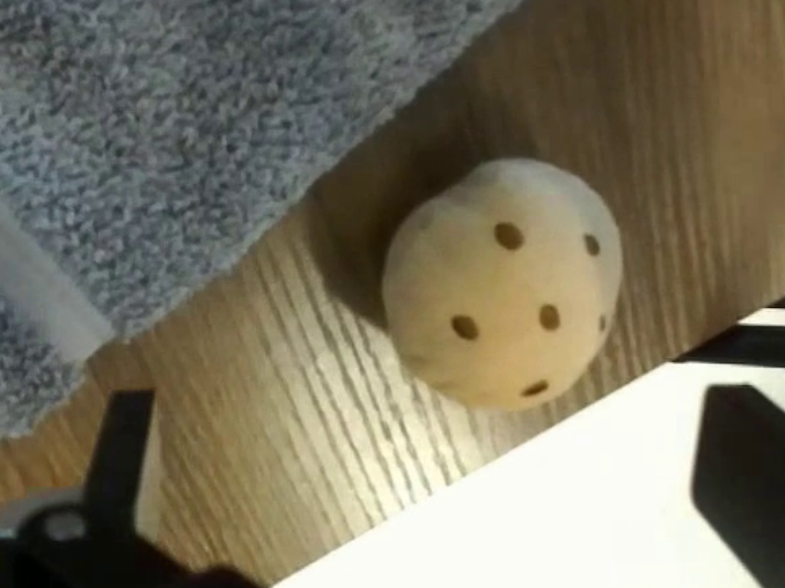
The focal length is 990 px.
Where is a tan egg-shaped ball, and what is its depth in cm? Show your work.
Pixel: (502, 261)
Endpoints: (462, 402), (542, 162)
Apparent size = sqrt((542 - 462)**2 + (402 - 162)**2) = 253 px
Physical size ~ 5.0 cm
Distance from the camera = focal length * physical size / apparent size = 990 * 5.0 / 253 = 19.6 cm
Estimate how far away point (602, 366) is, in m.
0.25
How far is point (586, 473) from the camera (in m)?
1.20
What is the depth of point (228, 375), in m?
0.22
